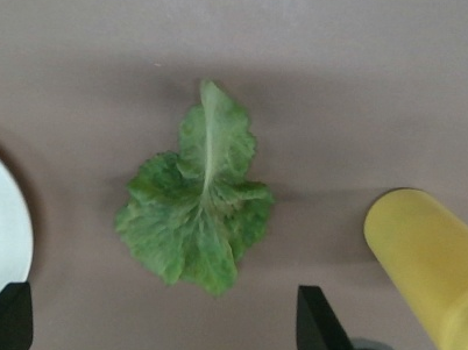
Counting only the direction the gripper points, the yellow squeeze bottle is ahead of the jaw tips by 0.074 m.
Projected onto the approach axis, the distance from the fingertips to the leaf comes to 0.191 m.
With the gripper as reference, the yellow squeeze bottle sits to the right.
